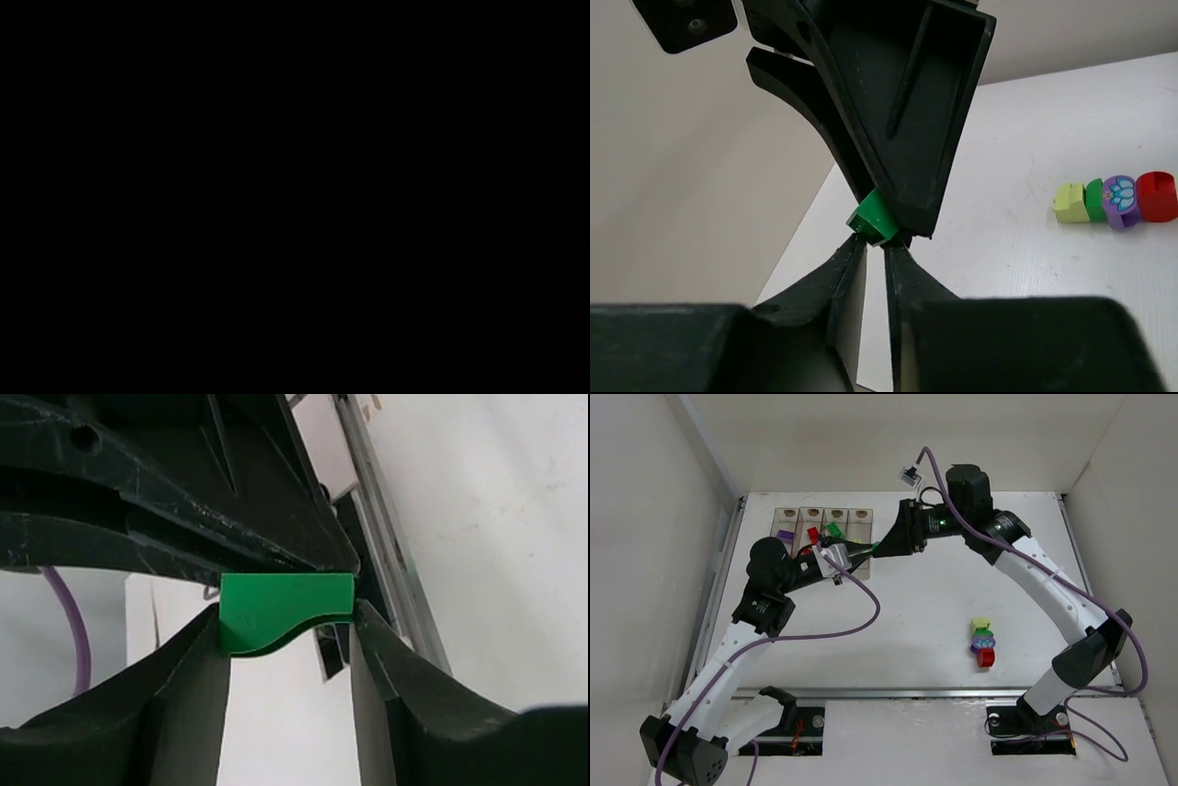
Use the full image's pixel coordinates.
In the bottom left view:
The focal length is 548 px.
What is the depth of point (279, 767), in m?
0.654
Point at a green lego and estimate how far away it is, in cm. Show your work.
Pixel: (280, 607)
Endpoints: (219, 615), (350, 613)
Apparent size = √((350 - 219)² + (615 - 613)²) = 131 px
Actual size ≈ 3.2 cm
Depth = focal length × actual size / apparent size = 548 × 3.2 / 131 = 13.4 cm
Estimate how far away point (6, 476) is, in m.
0.171
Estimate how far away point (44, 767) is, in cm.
4.7
